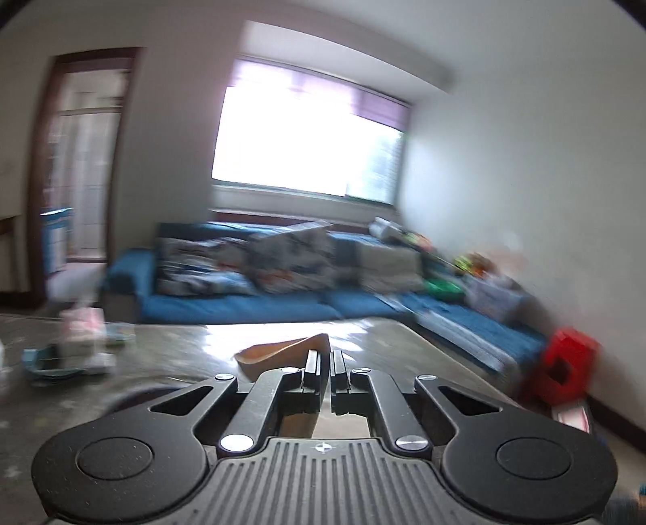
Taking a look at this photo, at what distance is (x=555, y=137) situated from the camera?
1539 millimetres

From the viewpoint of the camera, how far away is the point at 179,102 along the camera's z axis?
1.669 metres

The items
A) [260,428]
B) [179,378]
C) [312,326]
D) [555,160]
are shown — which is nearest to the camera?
[260,428]

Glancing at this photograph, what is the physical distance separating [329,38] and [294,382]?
274.2 cm

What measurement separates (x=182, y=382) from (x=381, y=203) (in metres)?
3.186

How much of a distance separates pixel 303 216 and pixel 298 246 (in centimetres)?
90.3

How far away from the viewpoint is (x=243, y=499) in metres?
0.045

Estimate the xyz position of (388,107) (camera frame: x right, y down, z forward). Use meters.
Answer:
(0.734, -2.057, 3.004)

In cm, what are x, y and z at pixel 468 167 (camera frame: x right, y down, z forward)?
(132.4, -107.3, 238.7)

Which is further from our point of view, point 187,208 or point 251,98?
point 251,98

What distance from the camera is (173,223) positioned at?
186.1cm

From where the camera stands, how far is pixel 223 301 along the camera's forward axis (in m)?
1.634

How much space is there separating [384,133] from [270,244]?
210.4 cm

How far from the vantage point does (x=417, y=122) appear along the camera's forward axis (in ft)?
9.727

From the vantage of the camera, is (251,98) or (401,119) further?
(401,119)

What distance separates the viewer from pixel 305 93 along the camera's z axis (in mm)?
2641

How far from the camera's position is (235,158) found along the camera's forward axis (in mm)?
2644

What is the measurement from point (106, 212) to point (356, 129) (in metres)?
2.611

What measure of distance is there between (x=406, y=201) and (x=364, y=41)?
1.822m

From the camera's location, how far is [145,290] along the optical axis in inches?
52.94

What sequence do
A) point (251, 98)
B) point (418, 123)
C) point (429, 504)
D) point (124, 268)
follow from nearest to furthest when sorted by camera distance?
1. point (429, 504)
2. point (124, 268)
3. point (251, 98)
4. point (418, 123)

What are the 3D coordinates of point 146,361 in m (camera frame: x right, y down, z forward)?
(-0.321, 0.138, 0.457)

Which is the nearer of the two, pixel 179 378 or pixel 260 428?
pixel 260 428
